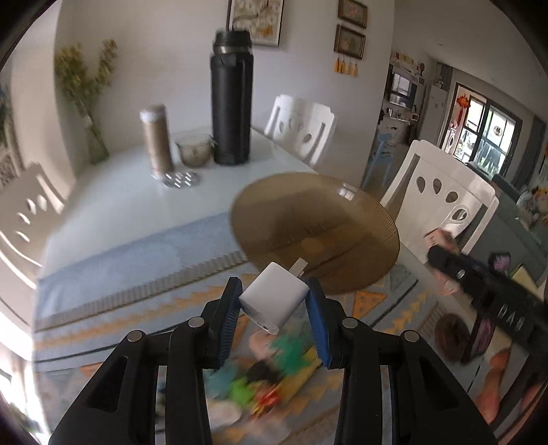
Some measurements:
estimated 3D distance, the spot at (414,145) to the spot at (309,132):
0.389 m
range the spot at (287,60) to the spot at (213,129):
0.677 m
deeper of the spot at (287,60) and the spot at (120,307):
the spot at (287,60)
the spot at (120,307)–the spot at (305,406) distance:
0.286 m
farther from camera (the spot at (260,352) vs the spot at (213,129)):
the spot at (213,129)
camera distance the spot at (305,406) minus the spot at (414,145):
-0.380 m
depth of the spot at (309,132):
0.716 m
